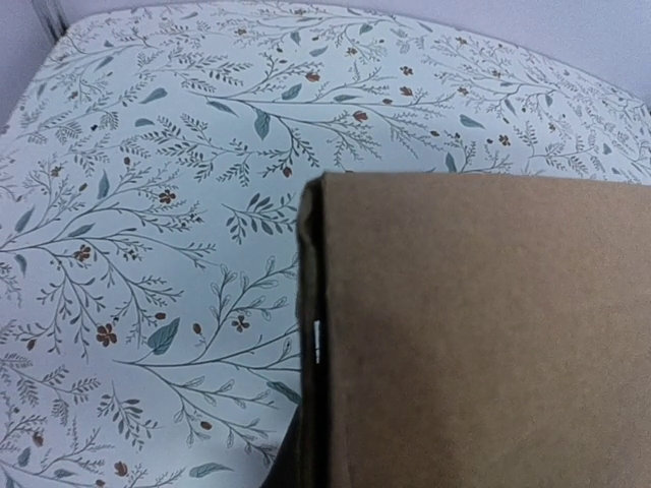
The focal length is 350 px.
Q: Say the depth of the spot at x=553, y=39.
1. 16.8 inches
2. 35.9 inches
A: 1
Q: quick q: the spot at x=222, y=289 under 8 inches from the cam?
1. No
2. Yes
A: 1
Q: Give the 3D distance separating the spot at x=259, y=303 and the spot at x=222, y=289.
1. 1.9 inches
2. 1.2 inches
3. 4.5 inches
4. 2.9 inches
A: 2
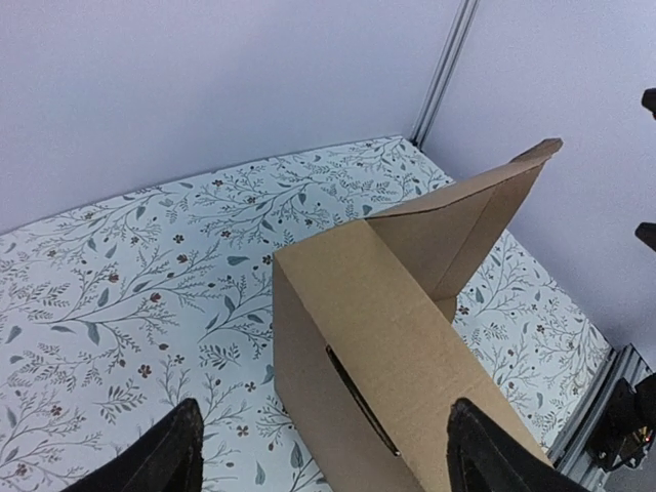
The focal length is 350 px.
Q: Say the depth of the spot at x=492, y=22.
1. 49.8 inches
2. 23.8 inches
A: 2
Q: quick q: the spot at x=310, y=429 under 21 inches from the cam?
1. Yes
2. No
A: 1
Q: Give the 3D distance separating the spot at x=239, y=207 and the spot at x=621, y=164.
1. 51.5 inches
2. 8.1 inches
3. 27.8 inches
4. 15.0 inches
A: 3
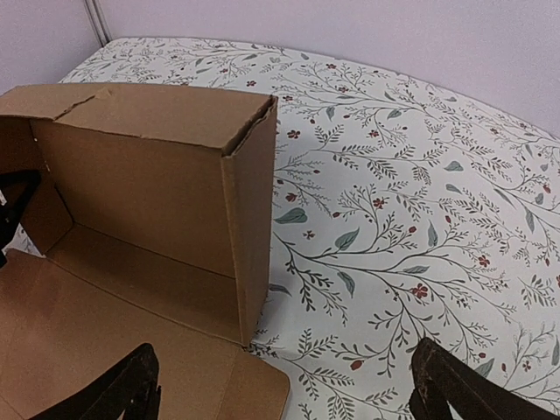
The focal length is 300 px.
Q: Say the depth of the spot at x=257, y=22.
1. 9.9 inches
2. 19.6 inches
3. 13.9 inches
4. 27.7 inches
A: 2
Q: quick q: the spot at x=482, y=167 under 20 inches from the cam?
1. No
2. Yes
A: 2
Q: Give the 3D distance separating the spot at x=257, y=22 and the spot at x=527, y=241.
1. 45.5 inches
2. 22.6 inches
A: 2
